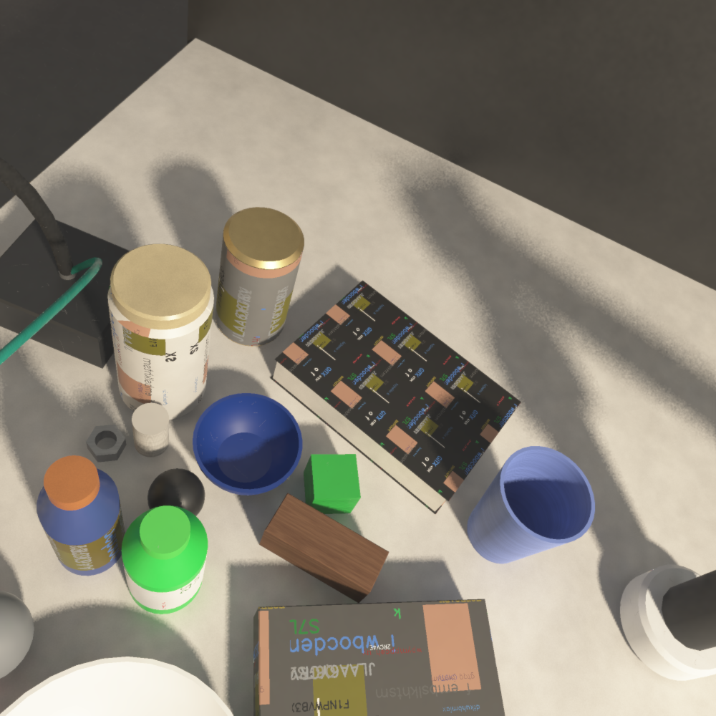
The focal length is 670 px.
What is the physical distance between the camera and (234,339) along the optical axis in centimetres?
61.7

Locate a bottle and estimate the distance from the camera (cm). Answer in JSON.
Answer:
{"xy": [165, 558], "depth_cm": 41.3}

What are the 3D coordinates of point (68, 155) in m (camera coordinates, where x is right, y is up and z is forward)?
(-0.301, 0.210, 0.698)

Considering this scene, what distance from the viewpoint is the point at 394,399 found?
0.59m

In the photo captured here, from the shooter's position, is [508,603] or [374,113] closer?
[508,603]

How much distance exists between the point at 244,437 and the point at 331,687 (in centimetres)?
21.1

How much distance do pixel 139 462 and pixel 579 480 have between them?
351 millimetres

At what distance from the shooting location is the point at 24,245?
57.5 centimetres

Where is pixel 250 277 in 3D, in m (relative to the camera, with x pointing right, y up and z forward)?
(-0.086, 0.065, 0.539)

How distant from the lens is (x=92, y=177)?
0.69 metres

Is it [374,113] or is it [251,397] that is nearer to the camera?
[251,397]

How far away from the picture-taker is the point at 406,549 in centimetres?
55.9

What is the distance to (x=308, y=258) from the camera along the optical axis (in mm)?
701

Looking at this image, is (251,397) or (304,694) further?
(251,397)

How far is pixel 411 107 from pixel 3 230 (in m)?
0.47

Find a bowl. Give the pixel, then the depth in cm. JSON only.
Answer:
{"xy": [247, 443], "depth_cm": 57.1}

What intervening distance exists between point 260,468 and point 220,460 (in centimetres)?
3.3

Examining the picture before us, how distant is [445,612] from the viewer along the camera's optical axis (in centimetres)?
50.2

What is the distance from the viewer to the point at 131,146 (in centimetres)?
72.6
